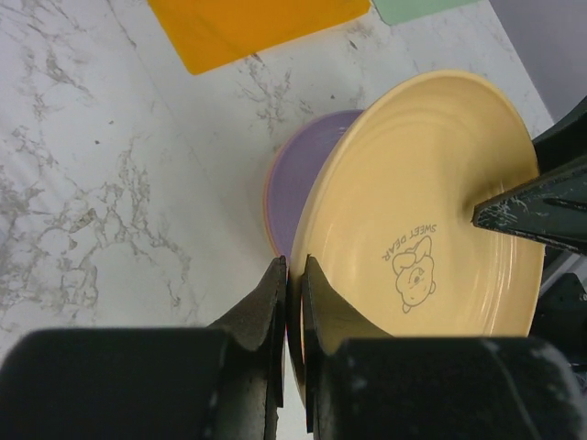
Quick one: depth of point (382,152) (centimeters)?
16.9 cm.

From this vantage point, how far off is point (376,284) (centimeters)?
18.0 cm.

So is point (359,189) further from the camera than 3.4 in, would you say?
Yes.

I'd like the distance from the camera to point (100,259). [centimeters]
30.3 cm.

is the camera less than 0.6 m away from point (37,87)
Yes.

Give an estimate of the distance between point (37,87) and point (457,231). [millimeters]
355 mm.

